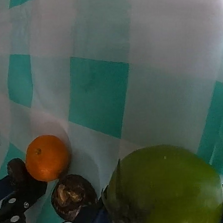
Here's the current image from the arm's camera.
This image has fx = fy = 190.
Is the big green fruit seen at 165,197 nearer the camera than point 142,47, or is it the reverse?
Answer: the big green fruit seen at 165,197
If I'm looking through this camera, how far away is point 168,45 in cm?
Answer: 10.3 centimetres
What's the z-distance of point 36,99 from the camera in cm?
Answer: 19.0 centimetres
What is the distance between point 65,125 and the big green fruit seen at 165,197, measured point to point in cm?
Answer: 12.3 centimetres
